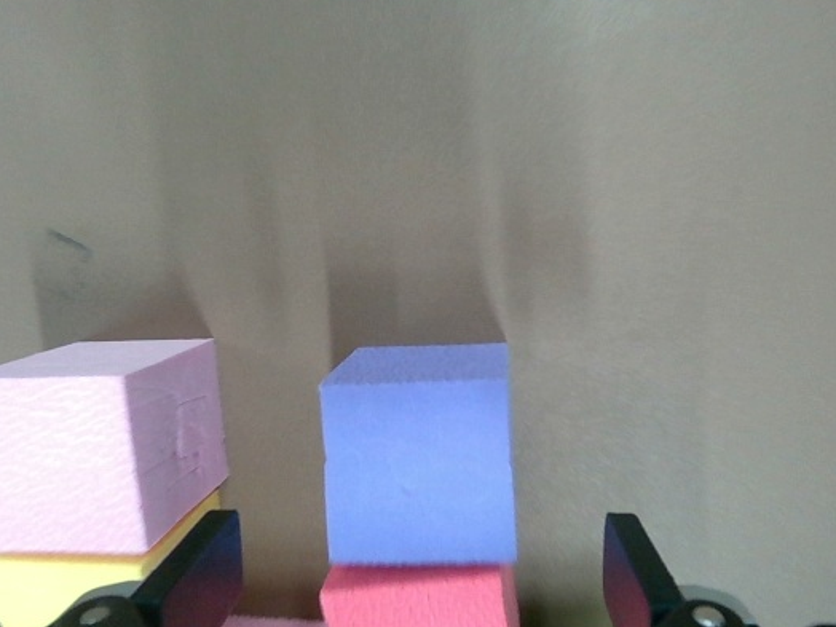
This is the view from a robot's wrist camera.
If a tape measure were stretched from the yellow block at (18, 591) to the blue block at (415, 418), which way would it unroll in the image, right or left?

right

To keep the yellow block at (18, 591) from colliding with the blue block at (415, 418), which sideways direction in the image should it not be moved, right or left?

right

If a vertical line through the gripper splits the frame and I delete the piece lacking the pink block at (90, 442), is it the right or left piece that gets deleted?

right

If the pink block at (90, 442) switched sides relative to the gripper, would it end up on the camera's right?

yes

